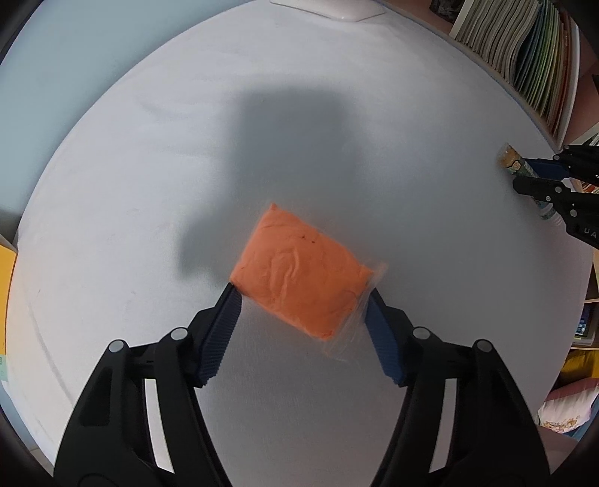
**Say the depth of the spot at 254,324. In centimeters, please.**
11.7cm

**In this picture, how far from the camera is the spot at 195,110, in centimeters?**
14.8cm

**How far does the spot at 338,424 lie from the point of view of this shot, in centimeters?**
10.3cm

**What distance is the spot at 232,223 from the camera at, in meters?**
0.129m

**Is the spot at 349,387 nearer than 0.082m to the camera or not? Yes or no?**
No

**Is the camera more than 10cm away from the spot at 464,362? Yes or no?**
No

